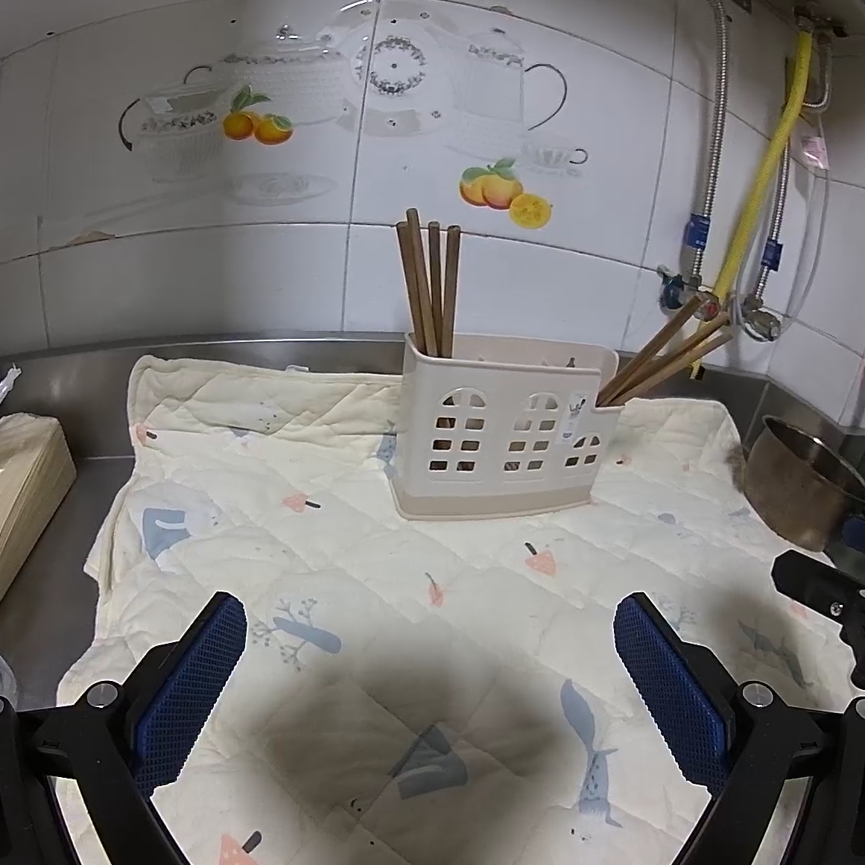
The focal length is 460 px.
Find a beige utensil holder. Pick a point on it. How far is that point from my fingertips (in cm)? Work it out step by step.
Where the fingertips would meet: at (428, 586), depth ≈ 13.1 cm
Beige utensil holder: at (501, 431), depth ≈ 35.1 cm
Ahead = object depth - fingertip depth = 35.1 - 13.1 = 22.0 cm
Right of the fingertips ≈ 5.6 cm
Down from the fingertips ≈ -6.2 cm
Total distance = √(ahead² + right² + down²) = √(22.0² + 5.6² + (-6.2)²) = 23.5 cm
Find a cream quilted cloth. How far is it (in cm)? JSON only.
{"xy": [431, 723], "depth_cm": 23.1}
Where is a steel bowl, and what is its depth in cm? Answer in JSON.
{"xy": [799, 485], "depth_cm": 37.8}
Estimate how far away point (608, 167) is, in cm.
38.4
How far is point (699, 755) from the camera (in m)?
0.061
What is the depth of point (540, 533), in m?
0.384
